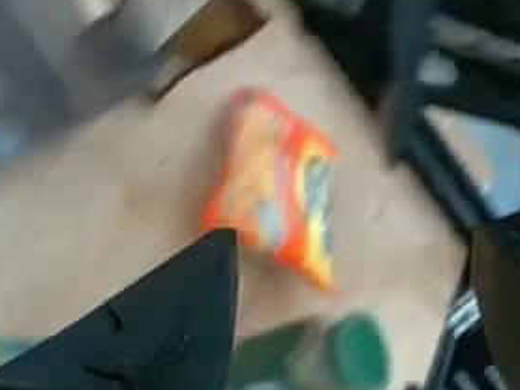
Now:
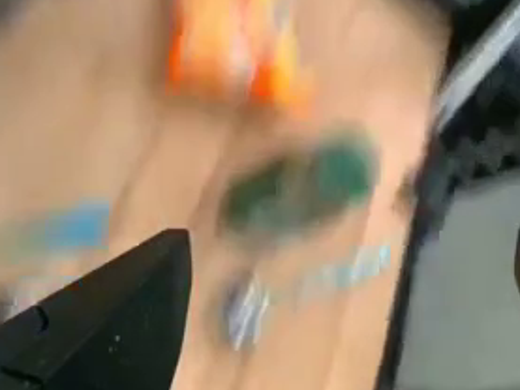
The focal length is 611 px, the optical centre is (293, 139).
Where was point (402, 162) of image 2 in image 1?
[410, 367]
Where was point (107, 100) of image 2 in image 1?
[138, 230]
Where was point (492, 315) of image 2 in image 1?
out of view
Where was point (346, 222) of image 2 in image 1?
out of view
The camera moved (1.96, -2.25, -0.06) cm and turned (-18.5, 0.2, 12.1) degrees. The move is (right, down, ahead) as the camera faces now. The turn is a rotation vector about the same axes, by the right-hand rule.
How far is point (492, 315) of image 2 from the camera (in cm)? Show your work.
Match in image 1: out of view, so can't triangulate
Depth ≈ 193.0 cm
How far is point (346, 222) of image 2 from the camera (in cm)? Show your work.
Match in image 1: out of view, so can't triangulate
Depth ≈ 48.1 cm
